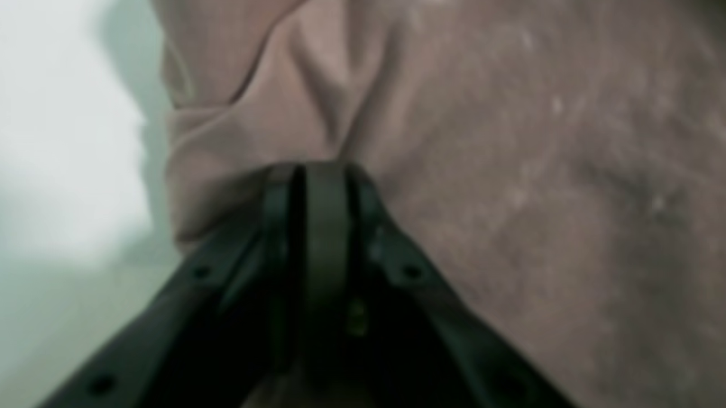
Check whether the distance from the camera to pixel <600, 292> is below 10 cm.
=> nope
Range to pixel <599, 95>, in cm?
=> ~14.0 cm
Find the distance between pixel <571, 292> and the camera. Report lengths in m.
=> ~0.131 m
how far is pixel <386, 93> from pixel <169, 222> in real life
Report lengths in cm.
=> ~6.6 cm
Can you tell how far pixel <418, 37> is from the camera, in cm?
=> ~13.1 cm
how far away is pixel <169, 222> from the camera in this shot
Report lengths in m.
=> ~0.126 m
